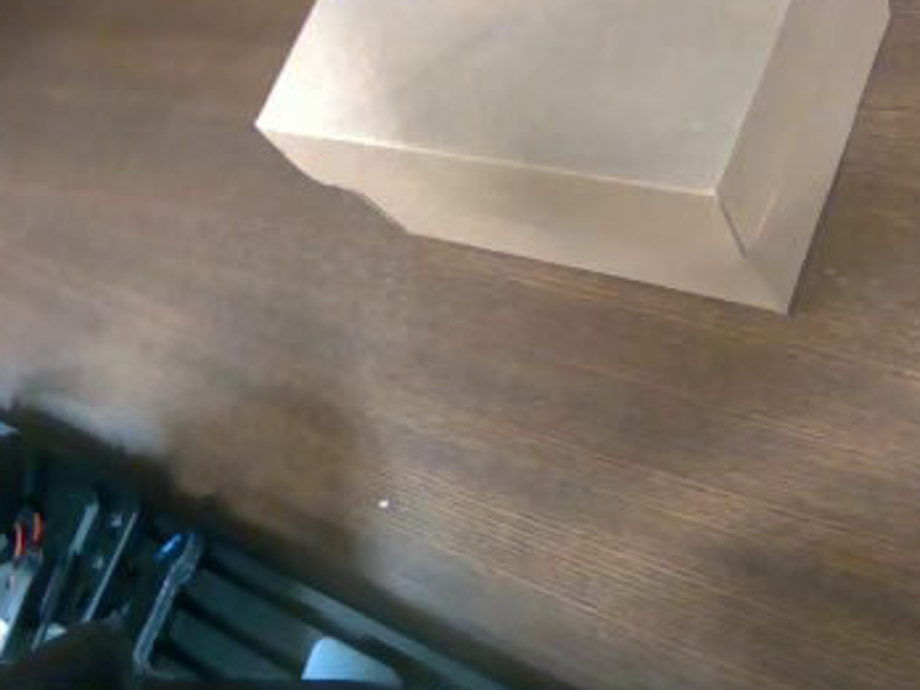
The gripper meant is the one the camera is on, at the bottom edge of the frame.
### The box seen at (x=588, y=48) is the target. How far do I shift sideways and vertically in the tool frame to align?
1.1 cm to the right, then 4.6 cm up

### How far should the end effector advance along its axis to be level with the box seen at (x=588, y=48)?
21.4 cm

